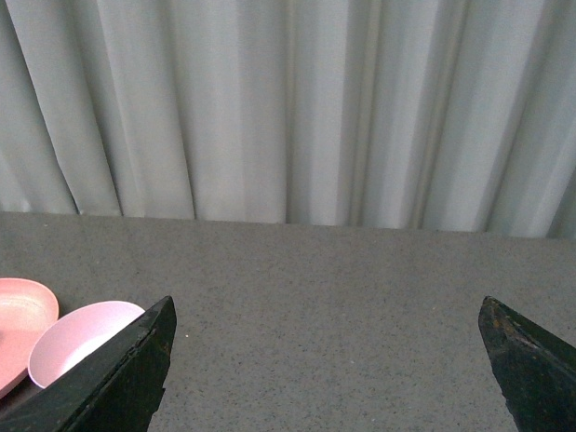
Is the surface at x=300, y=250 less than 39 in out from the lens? yes
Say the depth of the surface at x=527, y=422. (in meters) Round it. roughly 0.08 m
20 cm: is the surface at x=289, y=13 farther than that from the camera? yes
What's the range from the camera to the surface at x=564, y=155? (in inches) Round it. roughly 24 in
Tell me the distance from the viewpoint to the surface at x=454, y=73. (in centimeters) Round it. roughly 61 cm
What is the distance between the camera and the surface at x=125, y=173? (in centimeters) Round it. roughly 68 cm
